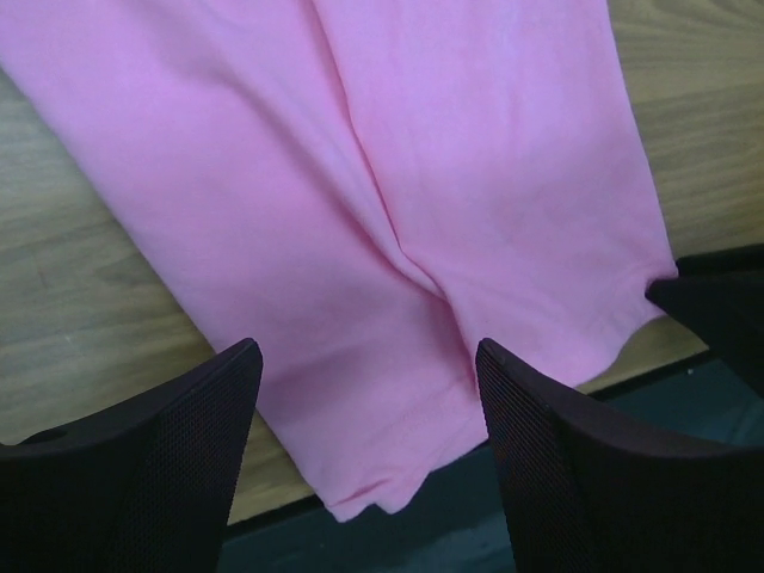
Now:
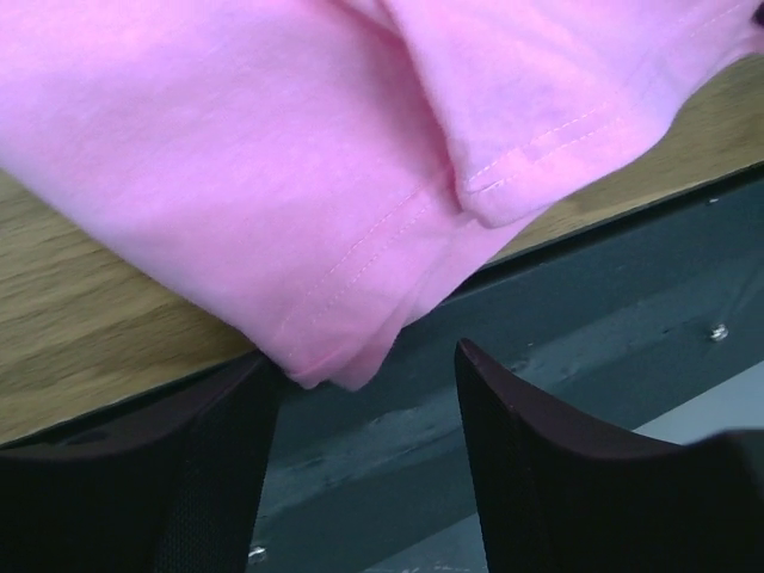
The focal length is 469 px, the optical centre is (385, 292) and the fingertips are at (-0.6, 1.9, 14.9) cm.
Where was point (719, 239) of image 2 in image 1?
[701, 398]
